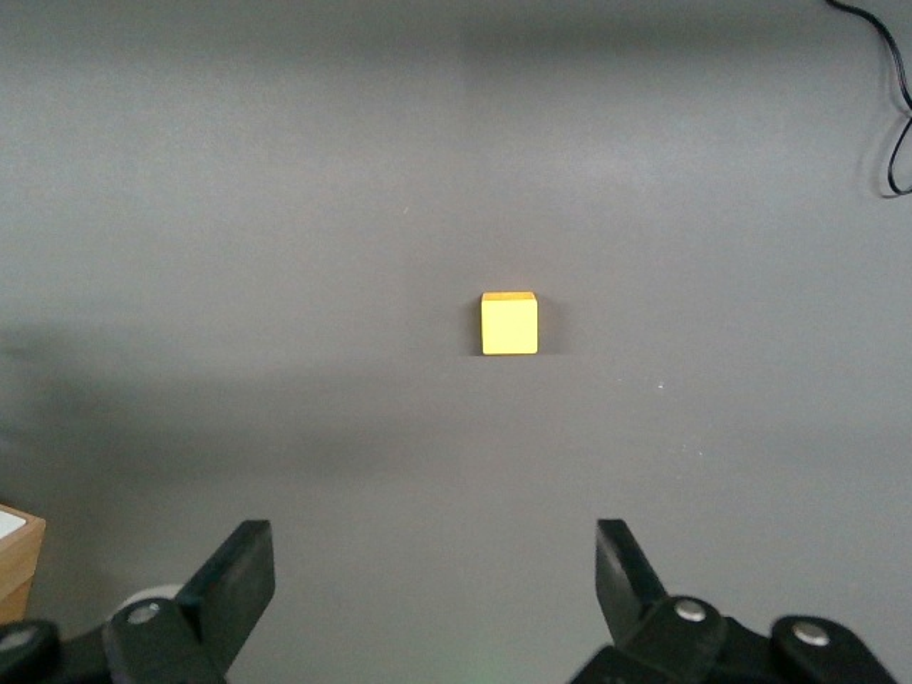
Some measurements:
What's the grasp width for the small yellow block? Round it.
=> 5 cm
